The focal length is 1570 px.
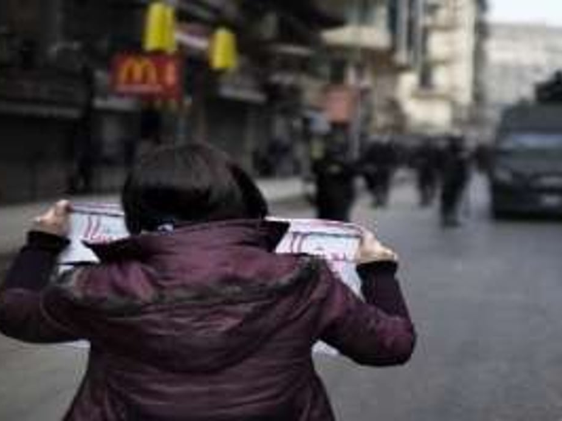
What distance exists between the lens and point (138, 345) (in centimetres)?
291

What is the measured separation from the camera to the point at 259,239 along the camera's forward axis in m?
3.05

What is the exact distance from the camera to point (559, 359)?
10470 millimetres

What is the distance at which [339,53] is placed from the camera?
79.3 m

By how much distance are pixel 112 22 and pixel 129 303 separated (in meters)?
34.9

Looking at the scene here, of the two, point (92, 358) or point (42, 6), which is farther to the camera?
point (42, 6)

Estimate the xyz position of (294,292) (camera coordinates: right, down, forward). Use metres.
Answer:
(0.03, 0.16, 2.96)

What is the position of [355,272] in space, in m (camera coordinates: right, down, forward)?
(0.17, 0.14, 3.54)

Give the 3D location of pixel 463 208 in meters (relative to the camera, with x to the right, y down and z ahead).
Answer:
(4.02, -0.05, 34.50)

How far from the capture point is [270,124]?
2338 inches

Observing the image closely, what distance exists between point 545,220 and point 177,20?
51.7 feet

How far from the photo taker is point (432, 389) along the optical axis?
910 cm

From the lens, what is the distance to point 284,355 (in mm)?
2953

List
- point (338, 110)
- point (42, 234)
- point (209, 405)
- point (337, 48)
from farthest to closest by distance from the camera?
1. point (337, 48)
2. point (338, 110)
3. point (42, 234)
4. point (209, 405)

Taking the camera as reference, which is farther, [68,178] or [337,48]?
[337,48]

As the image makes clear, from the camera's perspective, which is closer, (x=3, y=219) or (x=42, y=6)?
(x=3, y=219)

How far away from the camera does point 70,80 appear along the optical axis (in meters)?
32.5

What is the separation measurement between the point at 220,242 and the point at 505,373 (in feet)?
23.1

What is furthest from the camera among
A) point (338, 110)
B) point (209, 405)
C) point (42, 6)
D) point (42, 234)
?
point (338, 110)

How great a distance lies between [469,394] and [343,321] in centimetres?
601

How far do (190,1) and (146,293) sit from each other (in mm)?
41931

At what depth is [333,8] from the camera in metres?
78.9

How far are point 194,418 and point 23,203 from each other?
27.4 metres
